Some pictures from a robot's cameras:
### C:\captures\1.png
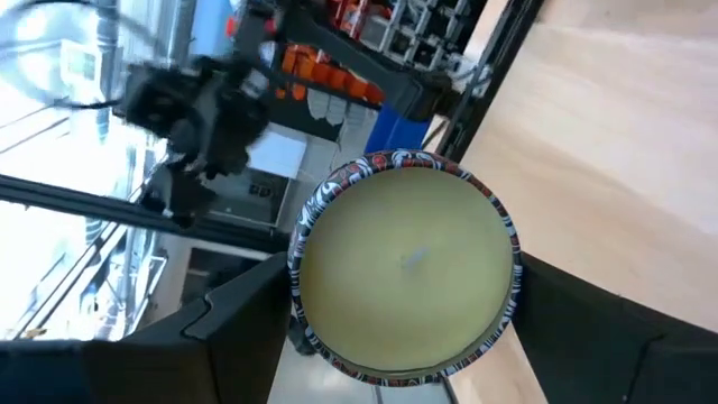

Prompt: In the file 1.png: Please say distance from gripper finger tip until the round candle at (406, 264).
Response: about 14 millimeters

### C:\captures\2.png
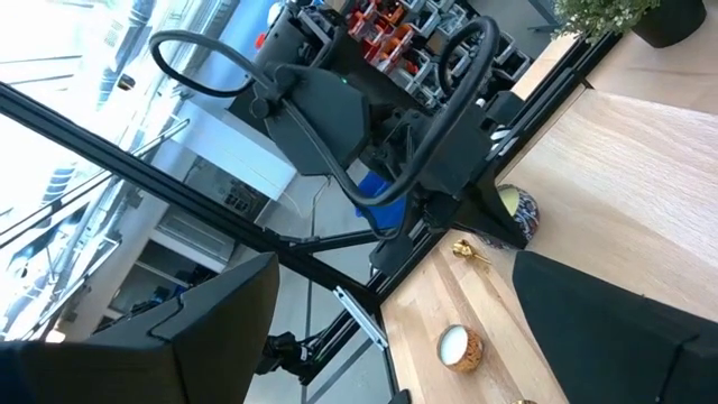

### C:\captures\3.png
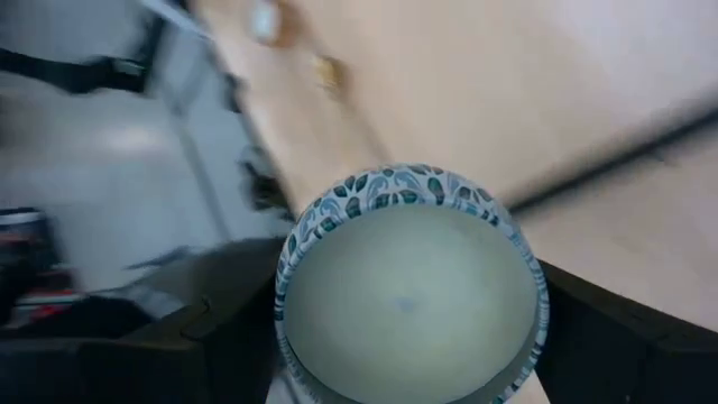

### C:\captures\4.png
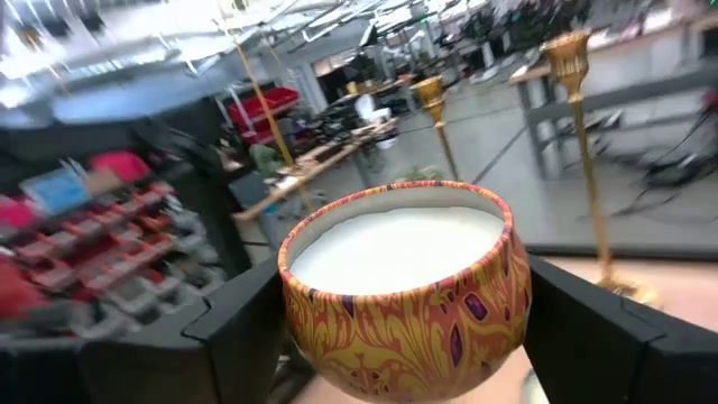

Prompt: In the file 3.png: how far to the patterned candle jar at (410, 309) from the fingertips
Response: about 22 millimeters

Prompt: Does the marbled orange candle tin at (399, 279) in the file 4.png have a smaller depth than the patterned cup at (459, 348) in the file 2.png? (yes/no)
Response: yes

